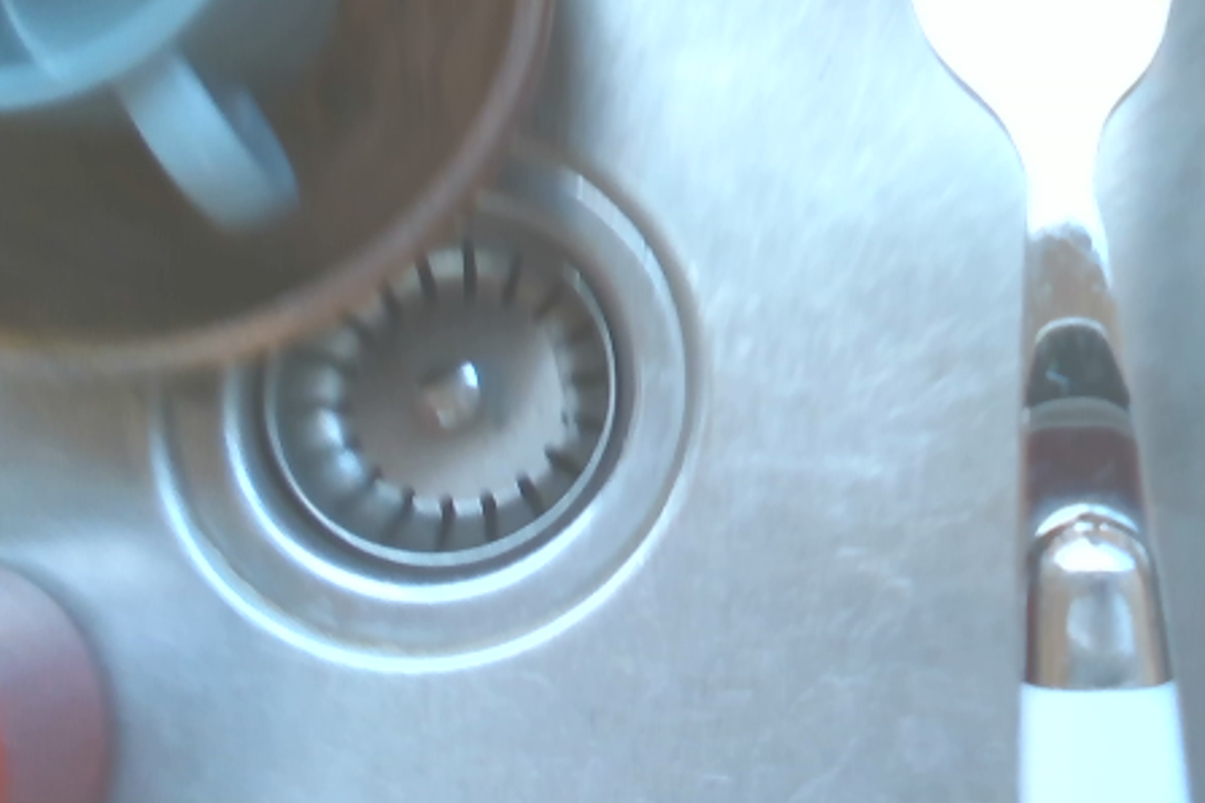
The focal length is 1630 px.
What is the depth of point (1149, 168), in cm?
34.4
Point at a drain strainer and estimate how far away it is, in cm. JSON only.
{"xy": [438, 427], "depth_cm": 36.8}
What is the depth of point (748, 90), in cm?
35.2
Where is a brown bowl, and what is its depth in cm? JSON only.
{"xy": [47, 249], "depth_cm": 33.4}
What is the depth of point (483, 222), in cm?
36.0
